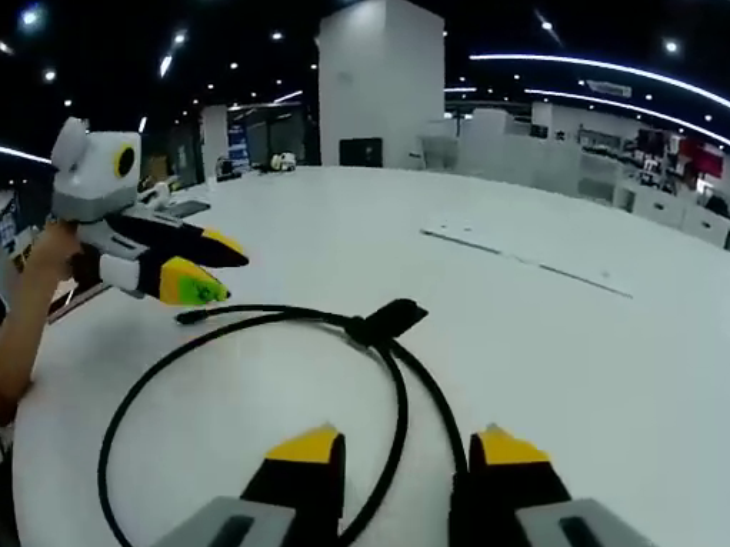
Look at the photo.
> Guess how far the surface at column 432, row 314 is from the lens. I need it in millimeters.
Estimated at 235 mm.
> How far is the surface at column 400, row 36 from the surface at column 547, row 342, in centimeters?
~324.9 cm
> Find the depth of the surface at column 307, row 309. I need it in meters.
About 0.239 m.
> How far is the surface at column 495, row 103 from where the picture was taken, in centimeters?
Approximately 505.8 cm.
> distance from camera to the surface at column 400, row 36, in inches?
91.4 in or so.
